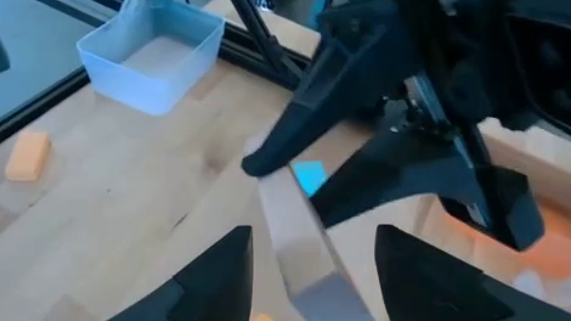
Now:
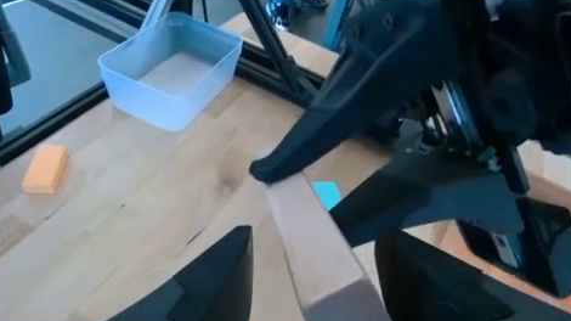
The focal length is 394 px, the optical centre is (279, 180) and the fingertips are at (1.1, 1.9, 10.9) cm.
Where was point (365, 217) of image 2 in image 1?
[345, 199]
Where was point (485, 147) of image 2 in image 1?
[450, 126]
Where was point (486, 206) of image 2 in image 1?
[454, 178]
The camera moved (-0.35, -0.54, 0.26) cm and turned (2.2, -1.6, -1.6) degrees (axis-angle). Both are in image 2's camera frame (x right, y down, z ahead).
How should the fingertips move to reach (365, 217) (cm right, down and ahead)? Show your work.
Same point in image 1: (345, 199)
Lens distortion: small
Corrected for the turn = (345, 199) rotated by (-2.2, 1.6, 1.6) degrees = (356, 216)
Parallax in x = 356 - 365 = -9 px, too small to triangulate
Estimated depth ~ 14.6 cm
Right of the camera = (x - centre x) * depth / focal length = (365 - 279) * 14.6 / 394 = 3.2 cm
Down from the camera = (y - centre y) * depth / focal length = (217 - 180) * 14.6 / 394 = 1.4 cm
Offset = (right, down, depth) - fingertips = (3.2, 1.4, 14.6) - (1.1, 1.9, 10.9) = (2.1, -0.5, 3.7) cm
If I closed now, would that point be between the fingertips? no
